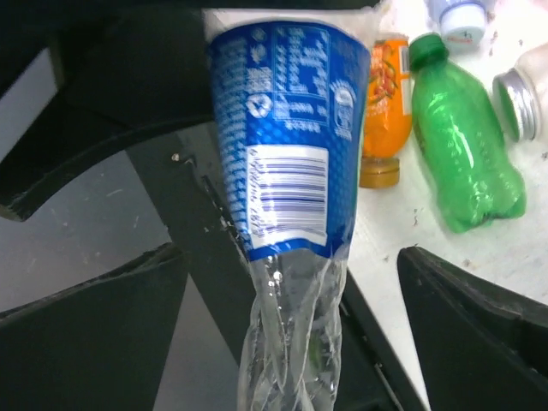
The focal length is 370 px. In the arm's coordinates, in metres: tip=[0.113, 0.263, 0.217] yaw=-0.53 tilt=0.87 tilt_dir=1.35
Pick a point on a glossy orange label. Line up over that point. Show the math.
Glossy orange label: at (389, 83)
Going straight down, the gripper lands at: (292, 250)
Offset right in the picture ~ 0.022 m
Offset up in the picture ~ 0.101 m
Picture right, in the arm's axes = (cos(yaw), sin(yaw)) = (cos(-0.53), sin(-0.53)) = (0.863, -0.506)
Picture up, in the arm's axes = (-sin(yaw), cos(yaw)) = (0.506, 0.863)
Move = offset right * picture right + offset up * picture up = 0.022 * (0.863, -0.506) + 0.101 * (0.506, 0.863) = (0.070, 0.076) m
Goal = tip + move = (0.113, 0.263) + (0.070, 0.076) = (0.183, 0.339) m
Length of the move = sqrt(0.070**2 + 0.076**2) = 0.103 m
Already lined up (within 0.02 m)? 0.103 >= 0.02, so no
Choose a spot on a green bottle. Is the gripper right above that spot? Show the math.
Green bottle: at (460, 136)
Going straight down, the gripper lands at: (292, 250)
Offset right in the picture ~ 0.073 m
Offset up in the picture ~ 0.062 m
Picture right, in the arm's axes = (cos(yaw), sin(yaw)) = (cos(-0.53), sin(-0.53)) = (0.863, -0.506)
Picture up, in the arm's axes = (-sin(yaw), cos(yaw)) = (0.506, 0.863)
Move = offset right * picture right + offset up * picture up = 0.073 * (0.863, -0.506) + 0.062 * (0.506, 0.863) = (0.094, 0.017) m
Goal = tip + move = (0.113, 0.263) + (0.094, 0.017) = (0.207, 0.280) m
Length of the move = sqrt(0.094**2 + 0.017**2) = 0.096 m
Lined up (within 0.02 m)? 0.096 >= 0.02, so no
